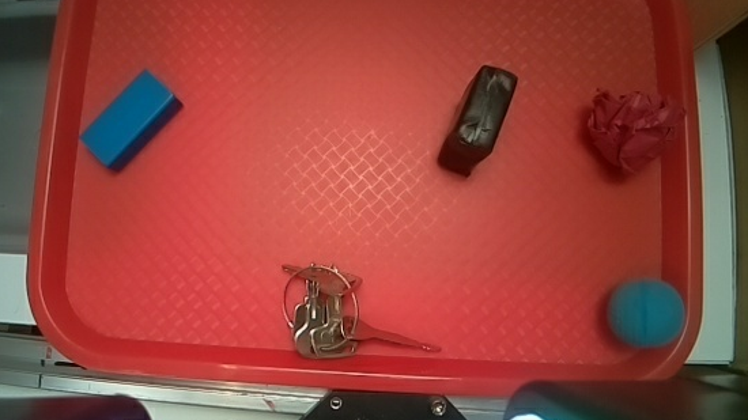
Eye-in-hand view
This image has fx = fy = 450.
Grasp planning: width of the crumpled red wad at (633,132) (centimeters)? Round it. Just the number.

5

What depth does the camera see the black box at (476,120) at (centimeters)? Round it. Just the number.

24

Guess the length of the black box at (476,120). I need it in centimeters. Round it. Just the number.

6

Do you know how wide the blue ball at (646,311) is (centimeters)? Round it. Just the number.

4

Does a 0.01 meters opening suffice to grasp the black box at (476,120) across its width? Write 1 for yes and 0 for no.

0

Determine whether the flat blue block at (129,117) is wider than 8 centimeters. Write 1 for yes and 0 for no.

0

